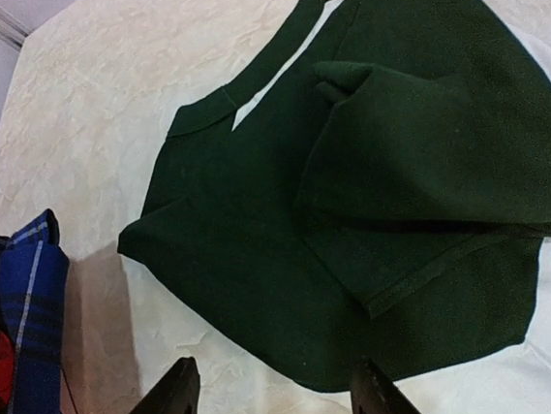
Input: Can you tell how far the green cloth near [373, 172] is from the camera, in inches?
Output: The green cloth near [373, 172] sits about 5.2in away.
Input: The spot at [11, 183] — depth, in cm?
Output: Roughly 29.6cm.
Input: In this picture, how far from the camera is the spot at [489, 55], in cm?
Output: That's 16.4cm.
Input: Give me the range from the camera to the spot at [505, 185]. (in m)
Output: 0.130m.
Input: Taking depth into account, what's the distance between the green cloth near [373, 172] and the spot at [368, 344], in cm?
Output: 8.9cm or so.
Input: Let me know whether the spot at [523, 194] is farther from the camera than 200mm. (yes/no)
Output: no
